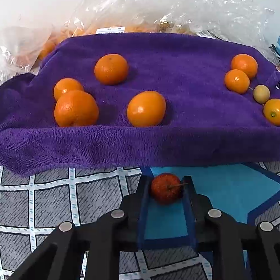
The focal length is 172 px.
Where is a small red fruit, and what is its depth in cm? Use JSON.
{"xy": [166, 188], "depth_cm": 10.7}
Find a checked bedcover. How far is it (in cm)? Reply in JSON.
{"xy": [28, 212], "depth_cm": 9.5}
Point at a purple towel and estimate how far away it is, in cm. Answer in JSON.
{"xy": [157, 144], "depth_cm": 11.6}
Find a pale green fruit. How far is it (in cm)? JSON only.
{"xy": [261, 94], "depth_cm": 18.6}
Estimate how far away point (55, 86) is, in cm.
14.6
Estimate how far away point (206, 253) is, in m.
0.096
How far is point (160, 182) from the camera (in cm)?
10.9
